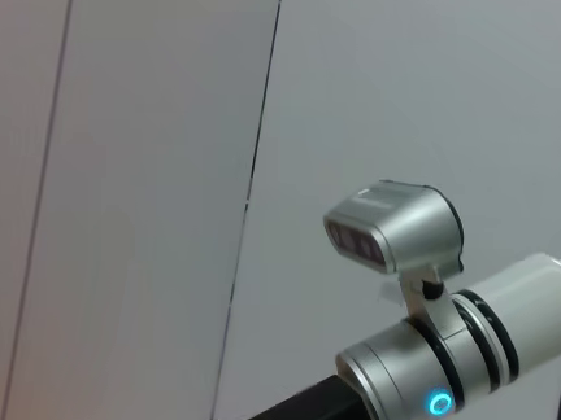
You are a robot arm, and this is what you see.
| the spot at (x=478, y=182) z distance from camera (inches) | 36.5 |
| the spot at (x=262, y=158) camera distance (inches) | 39.2 |
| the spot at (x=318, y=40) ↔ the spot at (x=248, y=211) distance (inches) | 9.1 |
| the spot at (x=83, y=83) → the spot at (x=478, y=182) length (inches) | 19.3 |
